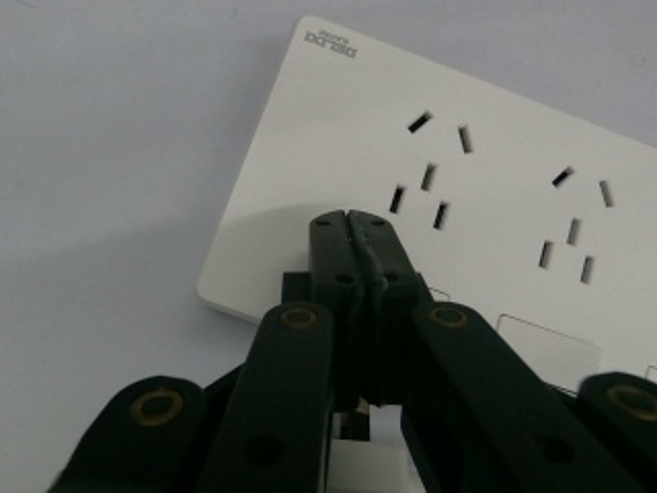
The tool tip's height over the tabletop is 1.1 in.
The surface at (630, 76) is 0.0 in above the tabletop.
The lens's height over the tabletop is 5.4 in.
